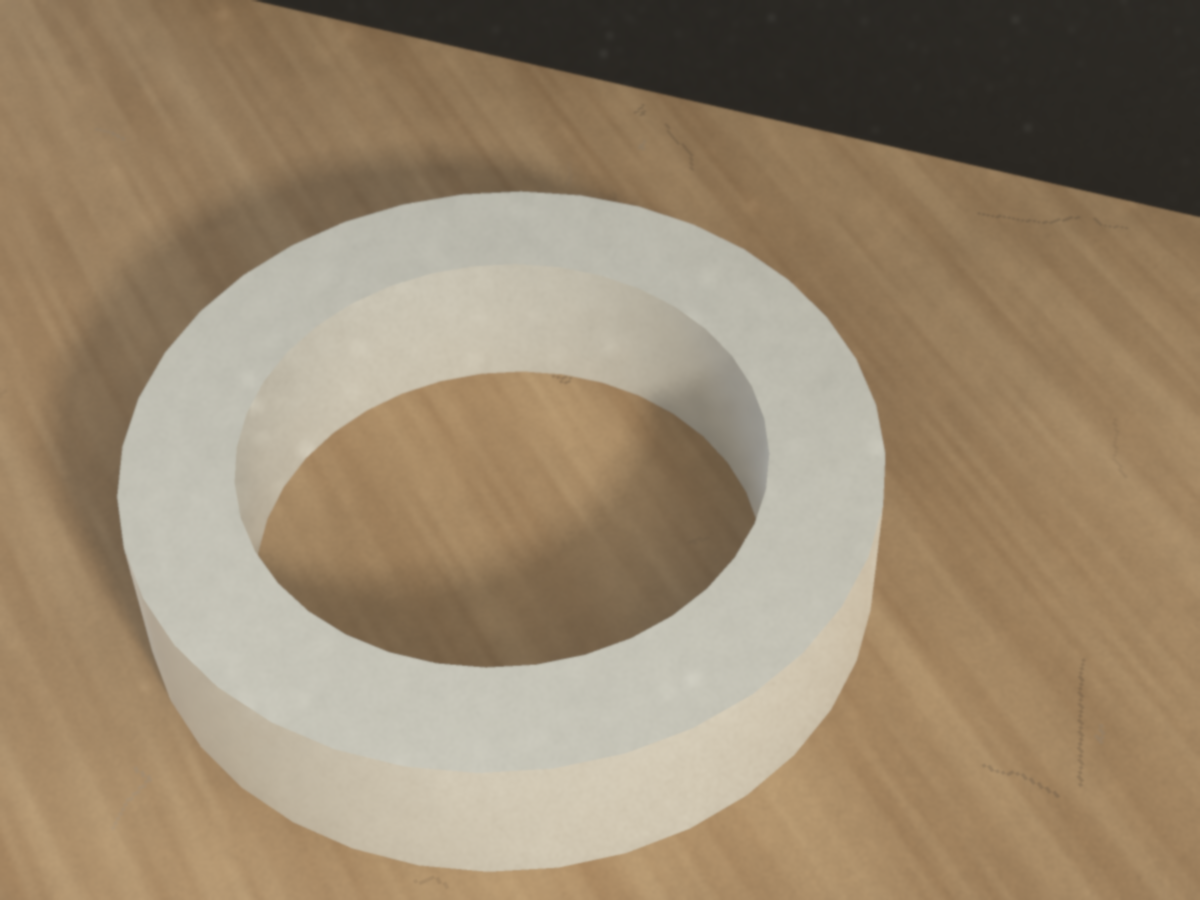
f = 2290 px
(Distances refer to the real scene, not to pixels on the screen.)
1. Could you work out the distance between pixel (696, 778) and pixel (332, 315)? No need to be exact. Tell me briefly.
~9 cm
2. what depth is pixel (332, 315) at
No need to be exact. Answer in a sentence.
I'd estimate 34 cm.
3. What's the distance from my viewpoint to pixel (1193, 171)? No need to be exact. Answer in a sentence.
The depth is 38 cm.
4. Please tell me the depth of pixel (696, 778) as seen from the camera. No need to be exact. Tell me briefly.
30 cm.
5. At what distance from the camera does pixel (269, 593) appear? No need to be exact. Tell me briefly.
Somewhere near 31 cm.
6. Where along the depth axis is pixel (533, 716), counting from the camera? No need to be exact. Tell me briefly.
30 cm or so.
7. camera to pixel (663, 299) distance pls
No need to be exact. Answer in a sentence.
That's 35 cm.
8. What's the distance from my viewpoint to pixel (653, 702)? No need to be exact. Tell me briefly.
Maybe 30 cm.
